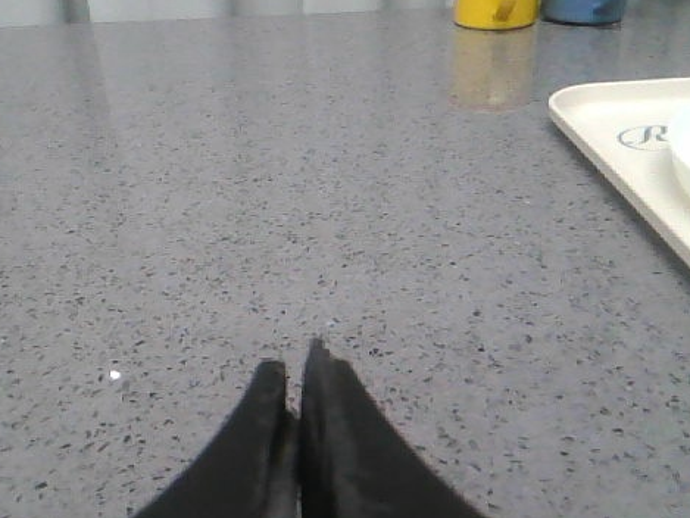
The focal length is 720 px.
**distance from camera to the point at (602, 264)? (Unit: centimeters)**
27.8

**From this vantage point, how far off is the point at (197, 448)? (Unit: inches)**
7.7

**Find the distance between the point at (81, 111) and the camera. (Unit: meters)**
0.450

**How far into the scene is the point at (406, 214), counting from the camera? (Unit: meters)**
0.316

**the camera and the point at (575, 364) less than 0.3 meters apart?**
yes

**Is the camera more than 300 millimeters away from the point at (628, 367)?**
no

